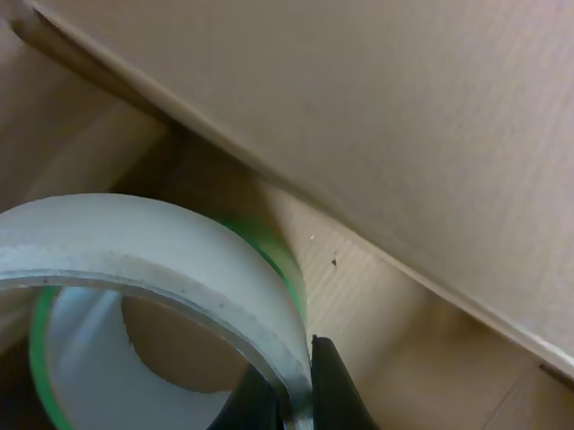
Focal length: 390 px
What's the z-distance of point <386, 397> from the camera in inches? 6.7
Tell me the distance between the whitish green-cored tape roll seen at <122, 240> and point <252, 96>. Use inches. 1.4
Length of the straight line joining point <413, 305> and point <512, 141> in inches? 4.1
Is the whitish green-cored tape roll seen at <122, 240> less than 4 inches from the camera? Reply YES or NO. YES.
Work out how far point <413, 305> is from the camera's viewpoint. Use inches. 6.7
How far from the camera would you say point <512, 141> is in inches? 3.2
